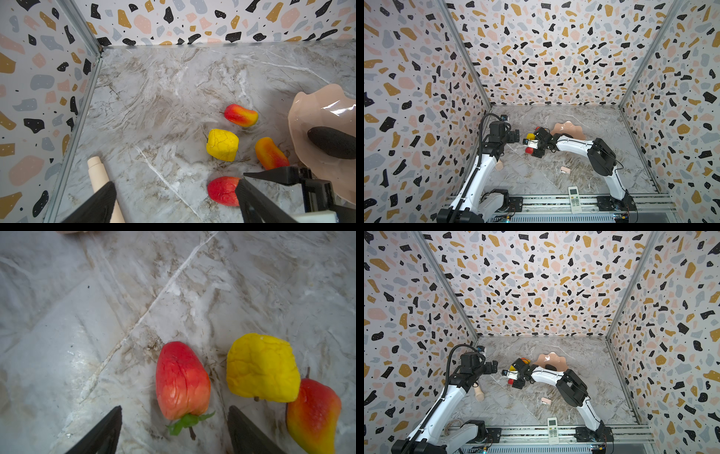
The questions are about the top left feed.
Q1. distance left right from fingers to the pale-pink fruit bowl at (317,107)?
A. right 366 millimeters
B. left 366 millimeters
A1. A

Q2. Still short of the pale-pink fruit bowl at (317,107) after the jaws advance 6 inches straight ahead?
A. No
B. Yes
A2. B

